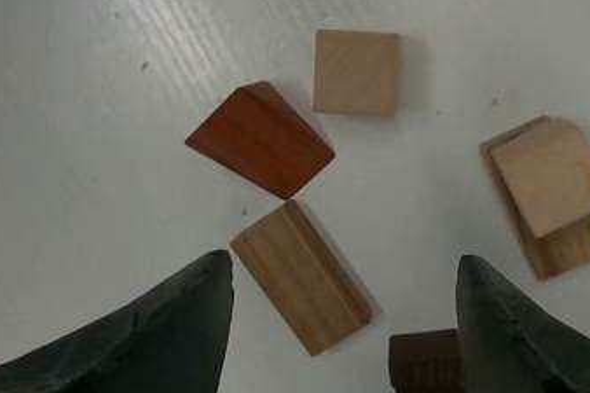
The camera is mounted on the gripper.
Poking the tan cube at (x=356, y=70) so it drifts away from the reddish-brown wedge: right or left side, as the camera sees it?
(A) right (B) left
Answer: (B)
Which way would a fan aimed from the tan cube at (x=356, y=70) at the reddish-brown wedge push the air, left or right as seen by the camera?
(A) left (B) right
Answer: (A)
